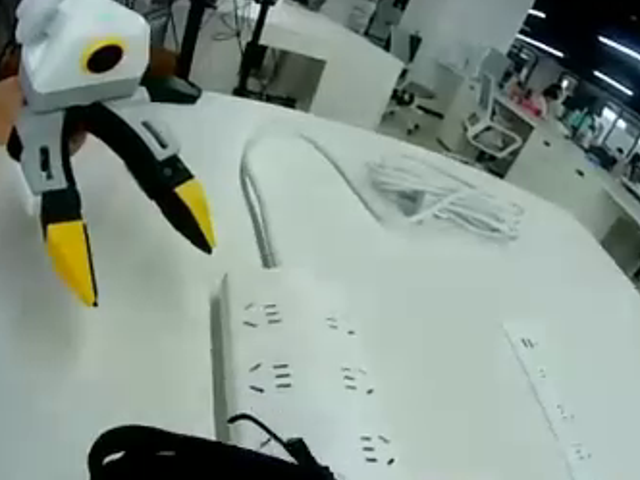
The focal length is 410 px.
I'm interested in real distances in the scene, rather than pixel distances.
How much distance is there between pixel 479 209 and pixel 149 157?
436 mm

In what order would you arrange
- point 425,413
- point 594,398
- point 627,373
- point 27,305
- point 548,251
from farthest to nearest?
point 548,251 → point 627,373 → point 594,398 → point 425,413 → point 27,305

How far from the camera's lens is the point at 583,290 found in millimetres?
578

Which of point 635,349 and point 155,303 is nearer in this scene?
point 155,303

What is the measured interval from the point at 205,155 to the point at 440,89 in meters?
4.149

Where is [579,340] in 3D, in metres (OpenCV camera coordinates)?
(0.341, 0.115, 0.443)

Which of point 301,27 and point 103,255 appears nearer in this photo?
point 103,255

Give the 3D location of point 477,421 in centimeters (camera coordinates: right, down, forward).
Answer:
(12.4, 13.6, 27.6)

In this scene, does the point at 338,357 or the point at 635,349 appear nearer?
the point at 338,357

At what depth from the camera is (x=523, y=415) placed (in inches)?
11.73

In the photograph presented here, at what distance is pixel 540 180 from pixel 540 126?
0.500 metres

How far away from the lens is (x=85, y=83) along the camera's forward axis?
0.660ft

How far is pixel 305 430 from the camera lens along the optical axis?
0.624ft

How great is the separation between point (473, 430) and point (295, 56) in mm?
2227

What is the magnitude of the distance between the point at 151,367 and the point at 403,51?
4625mm

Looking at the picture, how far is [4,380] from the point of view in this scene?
175 mm

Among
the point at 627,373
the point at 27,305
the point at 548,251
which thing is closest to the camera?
the point at 27,305

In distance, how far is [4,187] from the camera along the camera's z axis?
30.4 cm

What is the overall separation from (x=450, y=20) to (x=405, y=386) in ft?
14.969

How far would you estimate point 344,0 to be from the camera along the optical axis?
5.120 metres

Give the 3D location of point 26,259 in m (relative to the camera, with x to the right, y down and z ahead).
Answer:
(-0.222, 0.004, 0.251)

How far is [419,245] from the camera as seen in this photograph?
0.458 meters

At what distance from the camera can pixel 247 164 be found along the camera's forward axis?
18.53 inches
